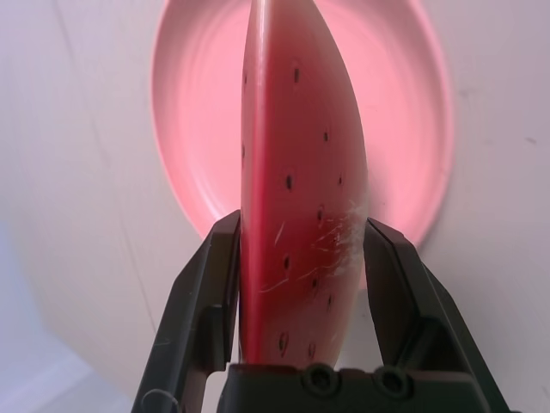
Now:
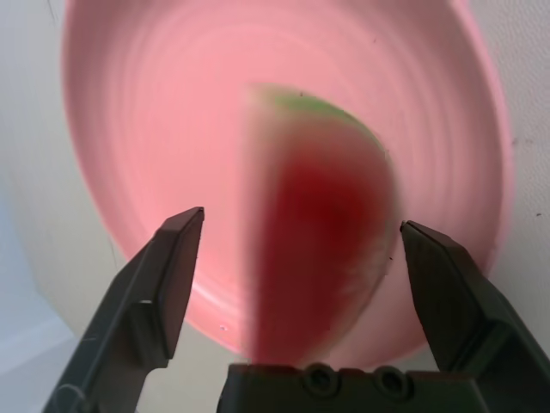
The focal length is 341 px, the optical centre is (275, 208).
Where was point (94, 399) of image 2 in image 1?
on the gripper
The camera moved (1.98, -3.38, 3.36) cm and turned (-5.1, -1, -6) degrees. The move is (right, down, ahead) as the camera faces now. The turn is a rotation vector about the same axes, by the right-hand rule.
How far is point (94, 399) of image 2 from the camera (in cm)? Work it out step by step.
Match in image 1: it moves with the camera, so can't triangulate
Estimated depth ≈ 6.1 cm
